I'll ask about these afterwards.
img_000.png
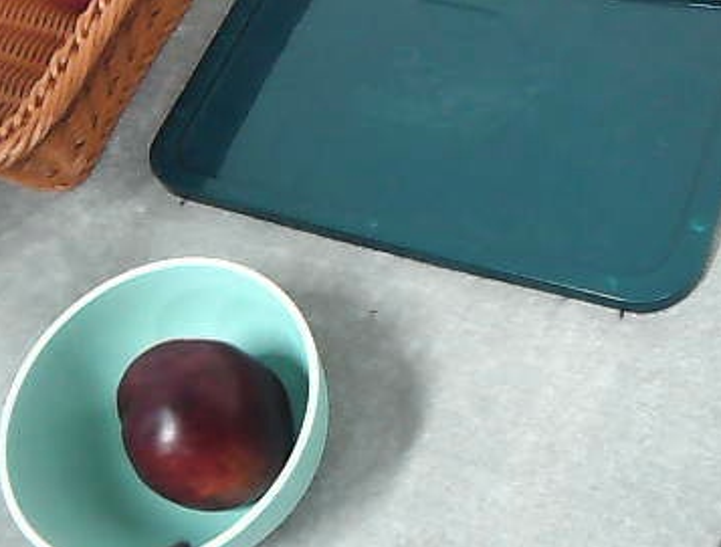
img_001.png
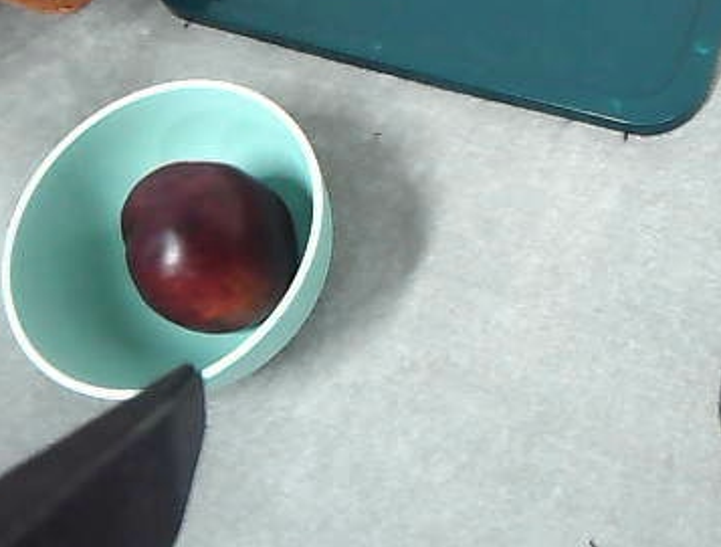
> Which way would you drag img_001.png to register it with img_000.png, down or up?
down
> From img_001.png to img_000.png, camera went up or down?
up
